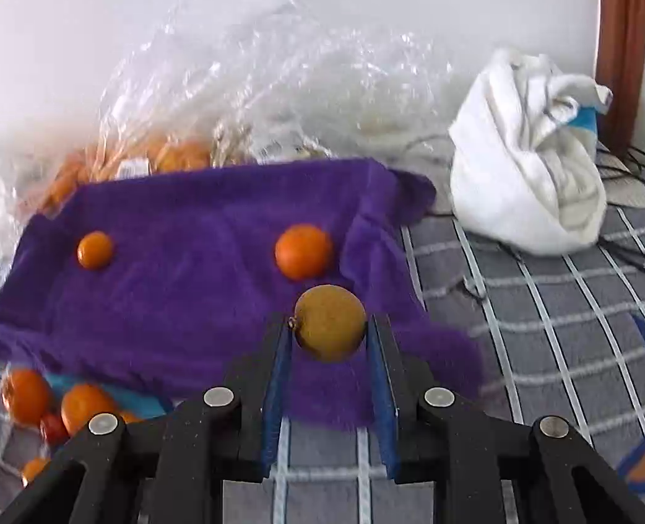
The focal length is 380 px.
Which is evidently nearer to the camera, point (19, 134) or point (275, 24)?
point (275, 24)

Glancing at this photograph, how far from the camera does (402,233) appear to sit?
11.71 inches

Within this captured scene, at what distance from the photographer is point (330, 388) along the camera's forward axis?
18.2cm

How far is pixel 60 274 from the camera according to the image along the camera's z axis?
1.015 feet

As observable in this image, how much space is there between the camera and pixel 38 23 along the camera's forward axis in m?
0.342

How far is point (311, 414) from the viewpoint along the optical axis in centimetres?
19.5

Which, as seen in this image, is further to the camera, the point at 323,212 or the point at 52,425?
the point at 323,212

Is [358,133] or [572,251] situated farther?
[358,133]

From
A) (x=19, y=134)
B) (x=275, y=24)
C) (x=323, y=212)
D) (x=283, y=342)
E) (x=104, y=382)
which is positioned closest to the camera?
(x=283, y=342)

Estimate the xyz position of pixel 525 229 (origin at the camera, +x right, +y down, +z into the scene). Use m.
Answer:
(0.140, -0.020, 0.237)

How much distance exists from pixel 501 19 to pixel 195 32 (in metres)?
0.381

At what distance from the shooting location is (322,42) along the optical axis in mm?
348

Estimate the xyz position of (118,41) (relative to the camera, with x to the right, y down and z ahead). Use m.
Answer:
(-0.267, -0.277, 0.380)

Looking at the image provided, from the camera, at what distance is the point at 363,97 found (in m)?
0.378

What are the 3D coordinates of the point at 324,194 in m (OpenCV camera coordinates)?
(0.001, -0.058, 0.328)

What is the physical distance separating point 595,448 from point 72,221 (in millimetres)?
478

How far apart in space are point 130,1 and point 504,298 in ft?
1.676

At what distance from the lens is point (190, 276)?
290 mm

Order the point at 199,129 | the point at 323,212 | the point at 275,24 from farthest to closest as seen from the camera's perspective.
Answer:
the point at 199,129 > the point at 275,24 > the point at 323,212

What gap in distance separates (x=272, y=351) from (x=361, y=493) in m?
0.120

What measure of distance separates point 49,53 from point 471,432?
0.612 meters

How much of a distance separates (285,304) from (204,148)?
0.801ft

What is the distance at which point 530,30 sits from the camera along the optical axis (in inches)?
14.62
